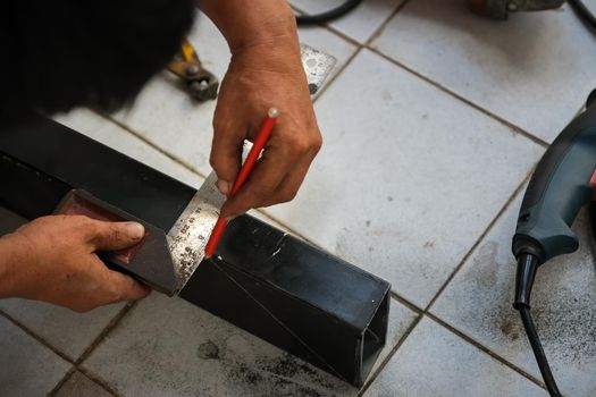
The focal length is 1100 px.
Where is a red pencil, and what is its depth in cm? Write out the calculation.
Location: (243, 176)
Edge pixels: (206, 258), (275, 108)
Apparent size = sqrt((275 - 206)**2 + (258 - 108)**2) = 165 px
Actual size ~ 15.0 cm
Distance = focal length * actual size / apparent size = 1100 * 15.0 / 165 = 100.0 cm
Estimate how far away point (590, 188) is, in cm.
120.1
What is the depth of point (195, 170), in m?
1.317
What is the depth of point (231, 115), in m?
1.004
